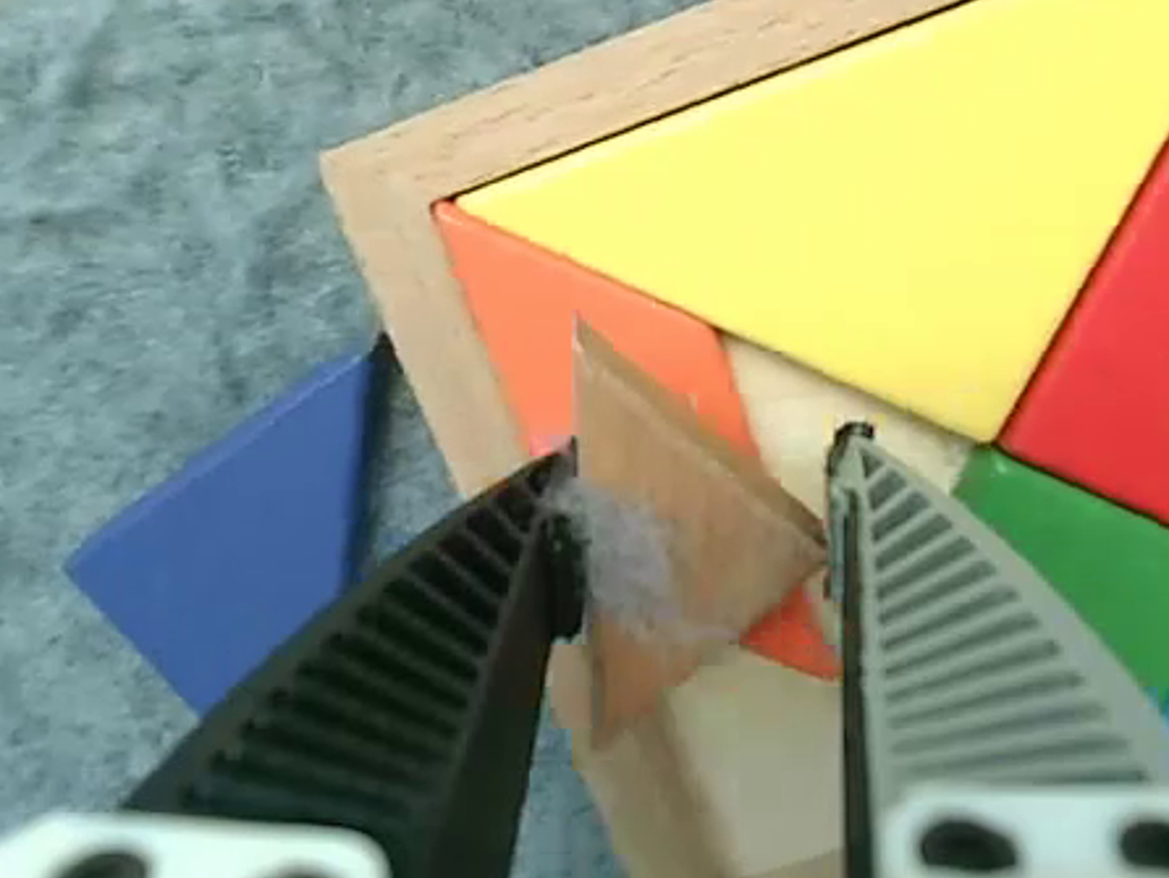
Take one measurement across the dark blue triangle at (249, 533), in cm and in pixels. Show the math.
Actual span ≈ 4.0 cm
Edges: (129, 638), (386, 415)
Span in pixels = √((386 − 129)² + (638 − 415)²) = 340 px
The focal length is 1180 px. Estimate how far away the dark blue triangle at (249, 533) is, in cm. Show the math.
Distance = focal length × actual span / span in pixels = 1180 × 4.0 / 340 = 13.9 cm
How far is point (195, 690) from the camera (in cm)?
14.5
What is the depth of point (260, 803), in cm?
8.3
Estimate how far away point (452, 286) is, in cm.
13.4
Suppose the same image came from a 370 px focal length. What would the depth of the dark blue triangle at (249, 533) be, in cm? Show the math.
Distance = focal length × actual span / span in pixels = 370 × 4.0 / 340 = 4.4 cm
